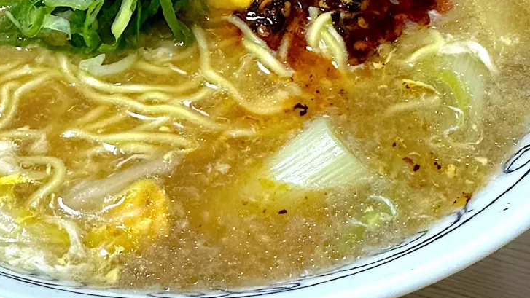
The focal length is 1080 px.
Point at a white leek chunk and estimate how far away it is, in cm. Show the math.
Location: (316, 161)
Edges: (269, 159), (364, 166)
Span in the image = √((364 - 269)² + (166 - 159)²) = 95 px
True span ≈ 2.6 cm
Depth = focal length · true span / span in the image = 1080 · 2.6 / 95 = 29.6 cm
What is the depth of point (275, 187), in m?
0.288
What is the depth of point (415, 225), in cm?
27.8
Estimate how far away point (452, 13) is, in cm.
32.5
